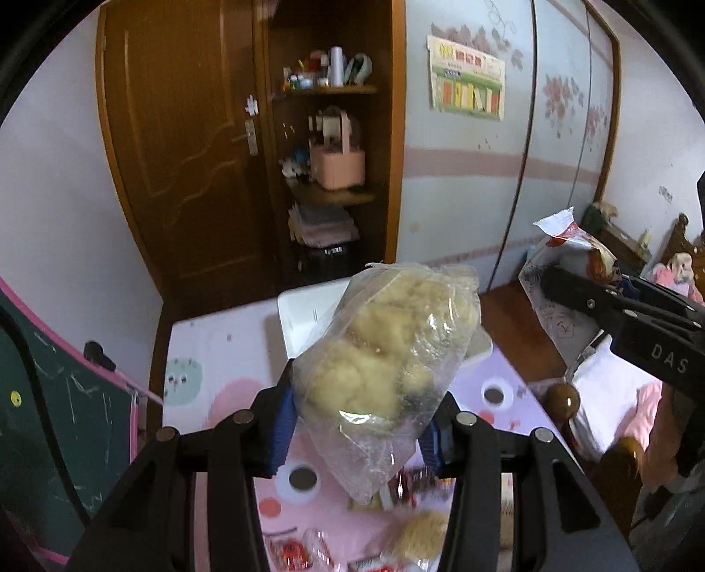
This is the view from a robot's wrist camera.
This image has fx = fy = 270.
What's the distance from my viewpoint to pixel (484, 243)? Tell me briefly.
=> In camera coordinates, pixel (484, 243) has a depth of 52 in.
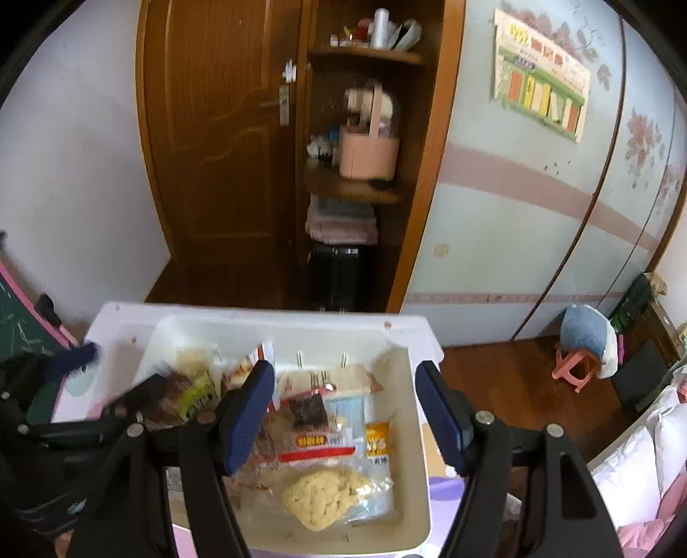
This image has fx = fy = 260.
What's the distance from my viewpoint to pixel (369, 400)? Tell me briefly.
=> In camera coordinates, pixel (369, 400) has a depth of 13 in.
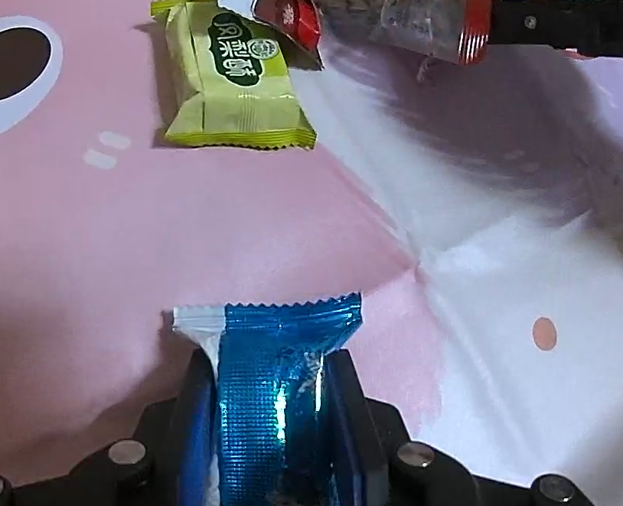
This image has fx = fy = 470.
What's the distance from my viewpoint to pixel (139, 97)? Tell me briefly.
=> In camera coordinates, pixel (139, 97) has a depth of 6 in.
